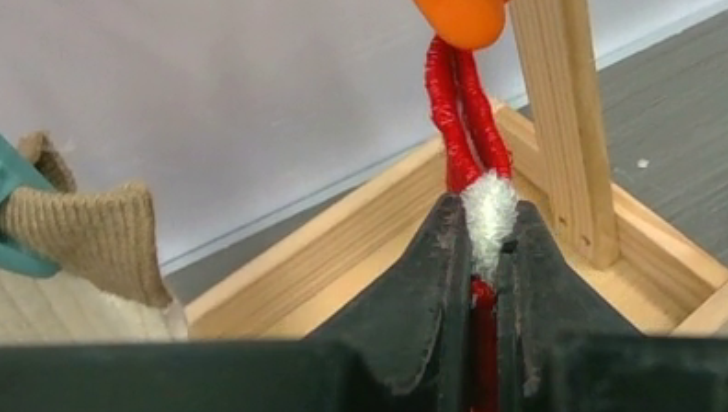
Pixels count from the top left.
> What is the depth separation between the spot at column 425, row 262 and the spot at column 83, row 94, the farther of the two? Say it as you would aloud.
forty-three centimetres
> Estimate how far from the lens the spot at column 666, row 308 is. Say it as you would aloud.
forty-seven centimetres
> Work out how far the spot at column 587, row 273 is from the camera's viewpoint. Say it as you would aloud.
fifty-one centimetres
